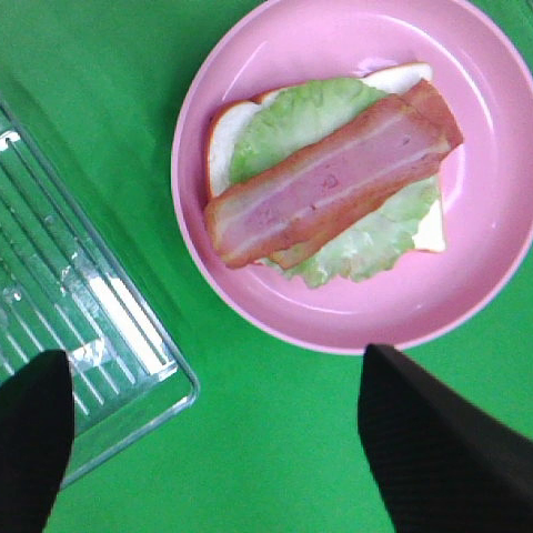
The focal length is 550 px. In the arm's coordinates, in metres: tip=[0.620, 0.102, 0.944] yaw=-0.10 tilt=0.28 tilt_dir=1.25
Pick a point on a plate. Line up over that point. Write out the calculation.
Plate: pixel (291, 41)
Going straight down, the gripper lands at: (185, 263)
Error right in the picture ≈ 0.058 m
Error up in the picture ≈ 0.127 m
Picture right, in the arm's axes = (cos(yaw), sin(yaw)) = (cos(-0.10), sin(-0.10)) = (0.995, -0.100)
Picture up, in the arm's axes = (-sin(yaw), cos(yaw)) = (0.100, 0.995)
Move = error right × picture right + error up × picture up = 0.058 × (0.995, -0.100) + 0.127 × (0.100, 0.995) = (0.070, 0.121) m
Target = tip + move = (0.620, 0.102) + (0.070, 0.121) = (0.690, 0.223) m
Length of the move = √(0.070² + 0.121²) = 0.140 m
Lined up before moving (within 0.02 m)? 0.140 ≥ 0.02, so no
